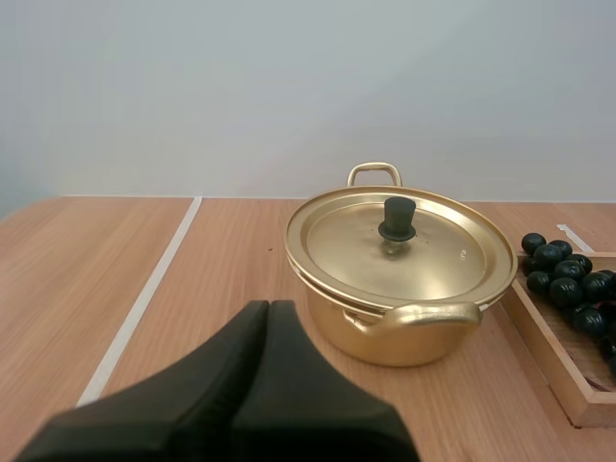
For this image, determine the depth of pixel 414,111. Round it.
44 cm

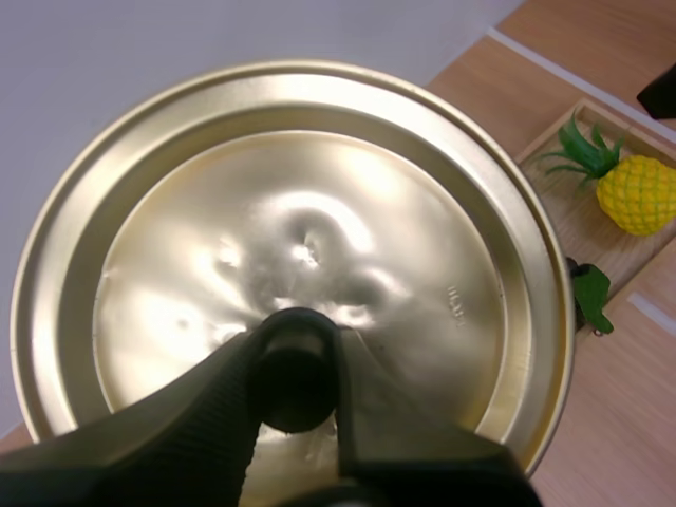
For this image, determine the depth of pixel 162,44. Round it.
26 cm

